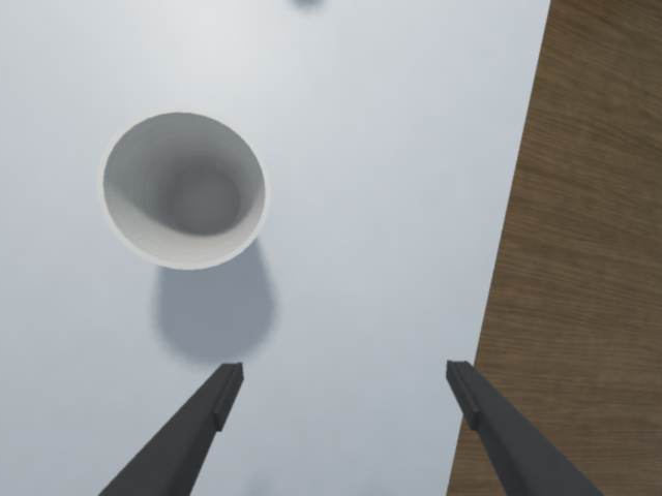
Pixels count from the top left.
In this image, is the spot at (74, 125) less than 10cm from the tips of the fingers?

no

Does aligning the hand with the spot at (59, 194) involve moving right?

no

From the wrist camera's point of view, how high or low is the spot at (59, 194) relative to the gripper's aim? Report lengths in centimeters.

up 4.9

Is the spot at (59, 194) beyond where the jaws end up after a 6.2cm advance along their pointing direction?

yes

